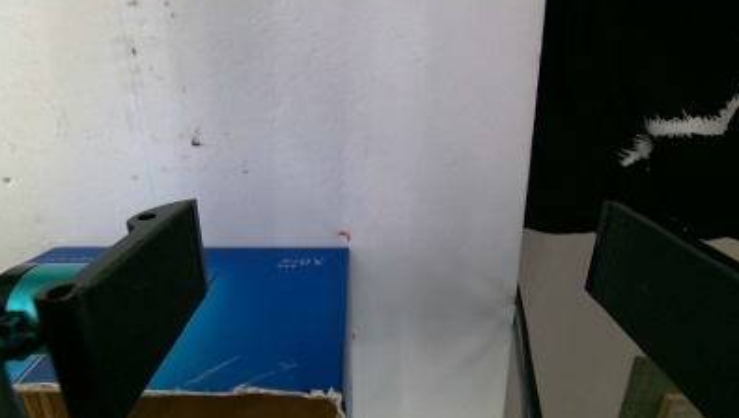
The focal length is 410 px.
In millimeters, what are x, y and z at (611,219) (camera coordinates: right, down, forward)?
(55, 2, 92)

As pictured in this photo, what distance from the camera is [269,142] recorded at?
12.06 inches

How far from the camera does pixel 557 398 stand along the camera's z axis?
1.267 metres

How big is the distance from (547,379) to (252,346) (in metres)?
1.277

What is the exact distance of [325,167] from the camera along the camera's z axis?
31.4 cm

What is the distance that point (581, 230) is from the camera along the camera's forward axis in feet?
1.472

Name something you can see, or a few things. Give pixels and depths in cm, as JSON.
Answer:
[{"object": "box", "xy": [264, 308], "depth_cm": 24.2}]

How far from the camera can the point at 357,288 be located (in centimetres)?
34.5

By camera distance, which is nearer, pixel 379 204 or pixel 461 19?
pixel 461 19

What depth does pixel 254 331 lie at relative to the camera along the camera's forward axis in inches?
8.67

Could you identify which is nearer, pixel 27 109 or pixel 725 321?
pixel 725 321

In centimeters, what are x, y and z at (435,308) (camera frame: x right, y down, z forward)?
(5.7, 8.7, 35.4)

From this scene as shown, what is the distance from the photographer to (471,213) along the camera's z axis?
0.330m

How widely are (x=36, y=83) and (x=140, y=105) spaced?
75 mm

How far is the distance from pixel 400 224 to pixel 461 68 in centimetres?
12.8

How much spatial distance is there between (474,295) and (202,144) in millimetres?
255

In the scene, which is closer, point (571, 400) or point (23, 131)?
point (23, 131)

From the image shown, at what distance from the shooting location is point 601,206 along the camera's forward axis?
414 mm
